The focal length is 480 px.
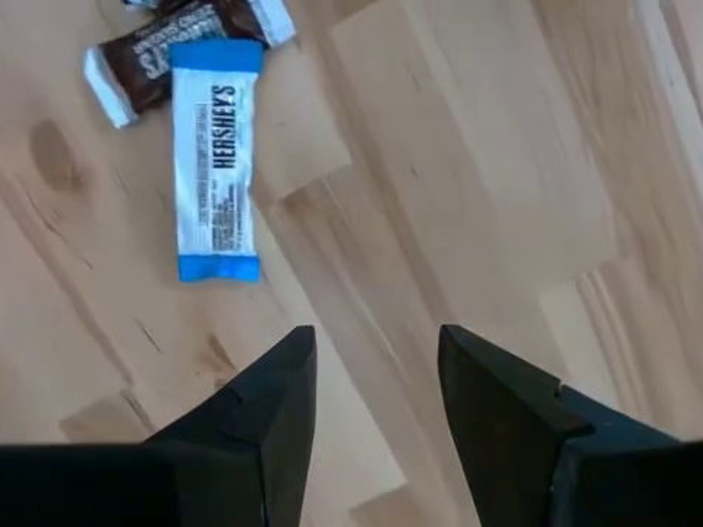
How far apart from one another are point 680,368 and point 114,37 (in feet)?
0.916

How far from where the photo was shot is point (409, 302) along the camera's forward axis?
20.7cm

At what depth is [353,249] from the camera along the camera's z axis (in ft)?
0.664

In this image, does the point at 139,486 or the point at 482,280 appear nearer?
the point at 139,486

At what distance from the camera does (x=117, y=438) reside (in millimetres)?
217

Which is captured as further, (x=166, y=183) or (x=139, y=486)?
(x=166, y=183)

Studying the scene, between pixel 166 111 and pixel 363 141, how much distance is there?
0.081 metres

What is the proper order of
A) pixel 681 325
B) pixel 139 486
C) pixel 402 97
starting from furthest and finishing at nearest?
pixel 681 325
pixel 402 97
pixel 139 486

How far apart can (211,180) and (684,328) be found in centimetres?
21.2

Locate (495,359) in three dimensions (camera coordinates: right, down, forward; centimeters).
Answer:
(2.6, 1.7, 8.6)

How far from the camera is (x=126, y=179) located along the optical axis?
0.639 feet

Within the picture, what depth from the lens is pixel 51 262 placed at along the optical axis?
0.659ft

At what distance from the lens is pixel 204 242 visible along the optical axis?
187mm

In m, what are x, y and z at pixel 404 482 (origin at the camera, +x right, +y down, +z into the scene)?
(0.025, 0.104, 0.224)

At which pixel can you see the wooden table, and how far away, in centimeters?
(523, 191), 19.9 centimeters

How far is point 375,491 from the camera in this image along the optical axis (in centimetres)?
22.4

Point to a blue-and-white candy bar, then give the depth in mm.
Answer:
[214, 154], 179 mm

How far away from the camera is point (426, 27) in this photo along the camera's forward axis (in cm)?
18.6

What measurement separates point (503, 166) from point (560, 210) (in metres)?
0.031
